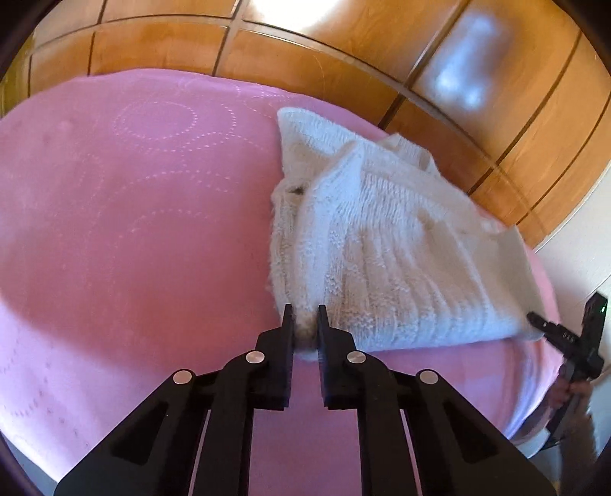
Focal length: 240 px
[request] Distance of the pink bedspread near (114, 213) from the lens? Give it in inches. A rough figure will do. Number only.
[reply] 5
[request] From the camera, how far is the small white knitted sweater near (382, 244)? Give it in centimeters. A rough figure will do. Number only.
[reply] 19
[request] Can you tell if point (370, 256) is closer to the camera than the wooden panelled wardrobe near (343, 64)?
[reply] yes
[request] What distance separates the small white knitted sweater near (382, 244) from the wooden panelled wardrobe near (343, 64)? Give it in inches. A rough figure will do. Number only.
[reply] 16
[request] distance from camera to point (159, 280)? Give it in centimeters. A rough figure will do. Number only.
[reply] 13
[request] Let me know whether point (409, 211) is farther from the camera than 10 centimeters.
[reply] yes
